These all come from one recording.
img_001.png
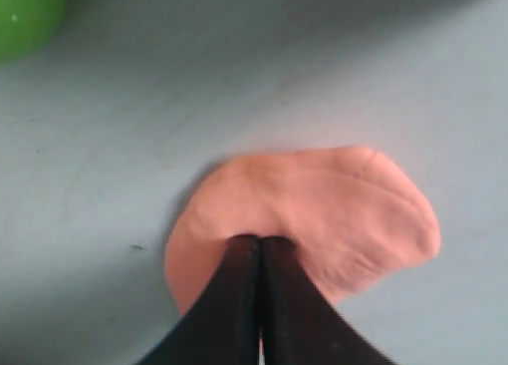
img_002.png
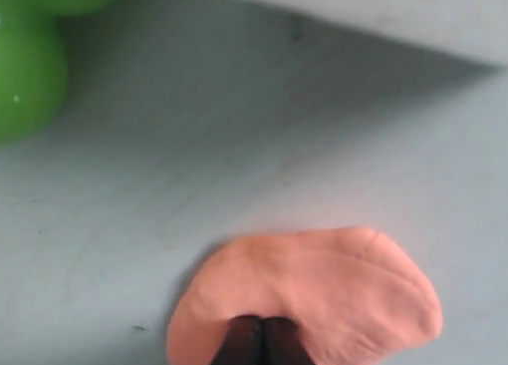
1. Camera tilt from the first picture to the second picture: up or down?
Up.
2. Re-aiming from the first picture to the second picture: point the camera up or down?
Up.
